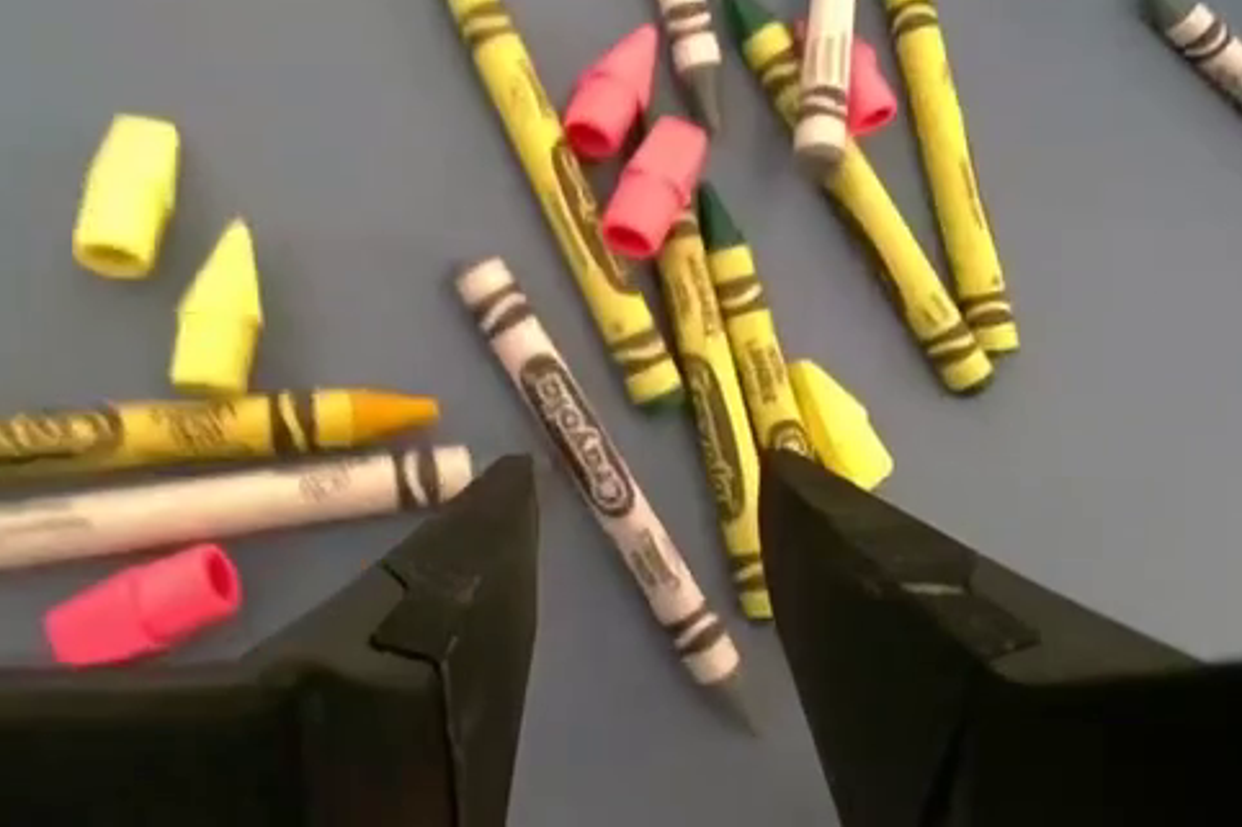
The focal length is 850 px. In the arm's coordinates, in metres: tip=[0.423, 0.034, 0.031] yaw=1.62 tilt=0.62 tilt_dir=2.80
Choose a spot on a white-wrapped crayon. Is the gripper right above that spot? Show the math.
White-wrapped crayon: at (593, 467)
Going straight down, the gripper lands at: (587, 514)
Gap right in the image ≈ 0.000 m
Gap up in the image ≈ 0.007 m
Image right, in the arm's axes = (cos(yaw), sin(yaw)) = (cos(1.62), sin(1.62)) = (-0.049, 0.999)
Image up, in the arm's axes = (-sin(yaw), cos(yaw)) = (-0.999, -0.049)
Move = gap right × image right + gap up × image up = 0.000 × (-0.049, 0.999) + 0.007 × (-0.999, -0.049) = (-0.007, 0.000) m
Target = tip + move = (0.423, 0.034) + (-0.007, 0.000) = (0.416, 0.034) m
Distance to move = √((-0.007)² + 0.000²) = 0.007 m
Lined up (within 0.02 m)? 0.007 < 0.02, so yes
